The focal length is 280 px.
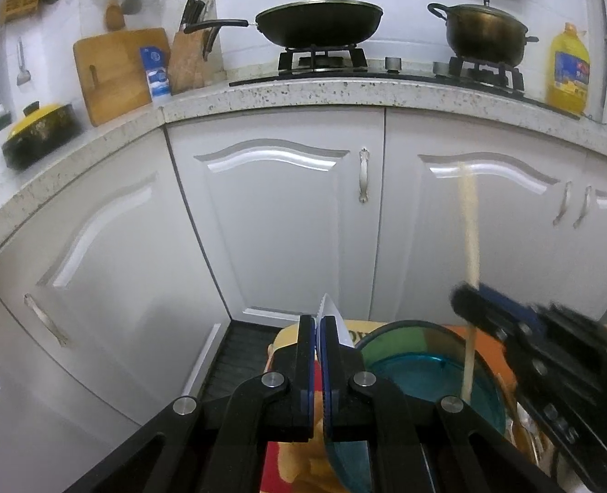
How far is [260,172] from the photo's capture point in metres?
0.552

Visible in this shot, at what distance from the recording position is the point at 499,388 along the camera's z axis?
0.453 ft

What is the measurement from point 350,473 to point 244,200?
557 millimetres

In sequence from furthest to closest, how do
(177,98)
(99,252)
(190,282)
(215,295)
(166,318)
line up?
(215,295) > (190,282) > (166,318) > (177,98) > (99,252)

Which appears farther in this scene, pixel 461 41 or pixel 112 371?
pixel 461 41

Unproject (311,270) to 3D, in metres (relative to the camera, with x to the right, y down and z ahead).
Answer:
(0.020, 0.058, 0.689)

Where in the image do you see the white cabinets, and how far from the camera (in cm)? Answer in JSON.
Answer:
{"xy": [282, 215], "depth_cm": 60.6}

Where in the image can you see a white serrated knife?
[331, 310]

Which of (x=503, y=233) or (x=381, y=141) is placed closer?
(x=381, y=141)

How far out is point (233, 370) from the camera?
0.813 metres

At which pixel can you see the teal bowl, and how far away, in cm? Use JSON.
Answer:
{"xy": [433, 366], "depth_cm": 16.9}

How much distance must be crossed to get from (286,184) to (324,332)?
0.476 metres

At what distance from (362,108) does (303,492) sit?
529mm

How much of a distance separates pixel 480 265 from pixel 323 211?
1.265 ft

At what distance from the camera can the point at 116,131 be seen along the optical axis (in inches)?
14.70

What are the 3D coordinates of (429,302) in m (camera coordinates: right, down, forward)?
(0.325, 0.142, 0.669)

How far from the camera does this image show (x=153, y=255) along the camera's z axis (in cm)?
54.6

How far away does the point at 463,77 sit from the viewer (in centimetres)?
56.1

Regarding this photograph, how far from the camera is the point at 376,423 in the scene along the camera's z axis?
5.9 centimetres

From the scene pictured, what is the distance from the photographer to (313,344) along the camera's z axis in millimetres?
100
